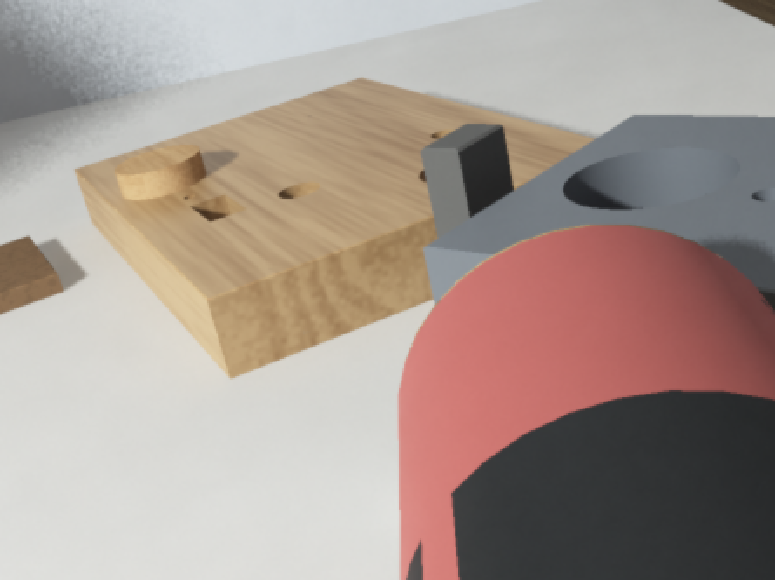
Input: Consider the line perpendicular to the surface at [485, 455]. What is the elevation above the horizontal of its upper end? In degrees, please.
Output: 58
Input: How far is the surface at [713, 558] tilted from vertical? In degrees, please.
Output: 88
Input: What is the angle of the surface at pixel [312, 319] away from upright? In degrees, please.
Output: 0
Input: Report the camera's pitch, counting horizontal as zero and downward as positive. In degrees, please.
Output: 23
